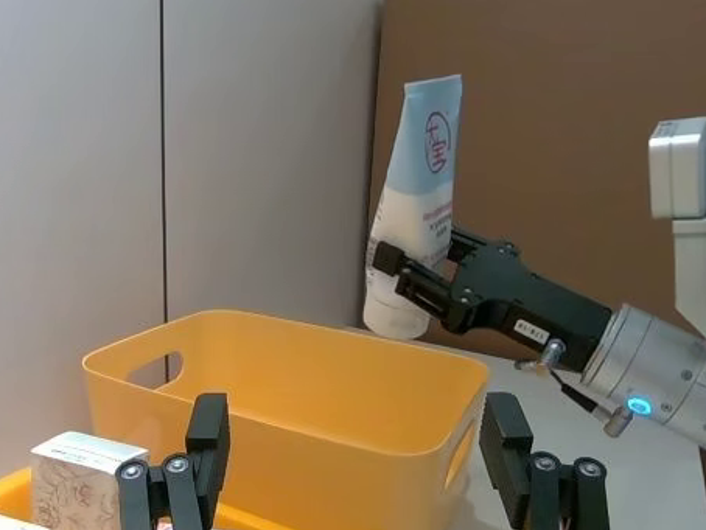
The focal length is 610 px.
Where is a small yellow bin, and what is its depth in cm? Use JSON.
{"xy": [353, 426], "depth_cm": 60.9}
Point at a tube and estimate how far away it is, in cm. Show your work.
Pixel: (411, 221)
Endpoints: (387, 336), (448, 76)
Span in pixels = sqrt((448 - 387)^2 + (336 - 76)^2) = 267 px
True span ≈ 18.0 cm
Distance from the camera = focal length * true span / span in pixels = 610 * 18.0 / 267 = 41.1 cm
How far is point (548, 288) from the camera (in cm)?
39.1
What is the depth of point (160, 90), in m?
0.55
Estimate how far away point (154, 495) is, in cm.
15.8
